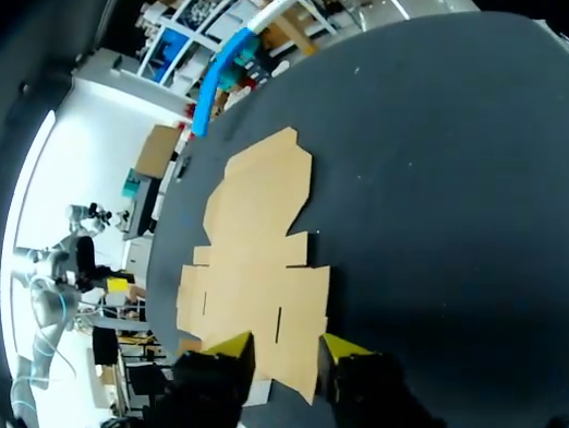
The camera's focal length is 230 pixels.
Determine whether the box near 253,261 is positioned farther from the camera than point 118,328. no
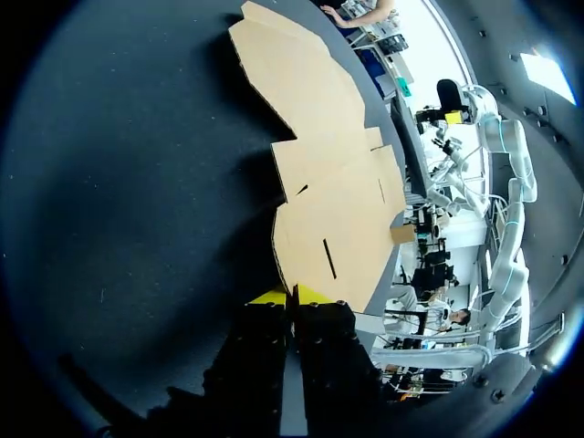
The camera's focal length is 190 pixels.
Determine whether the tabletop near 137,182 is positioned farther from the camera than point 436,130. no
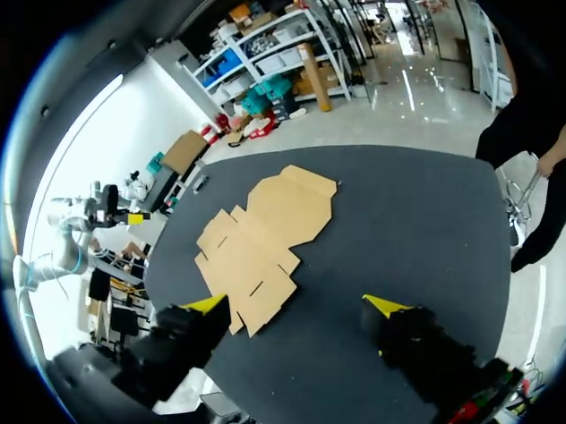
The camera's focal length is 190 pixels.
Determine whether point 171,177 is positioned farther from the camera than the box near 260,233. yes
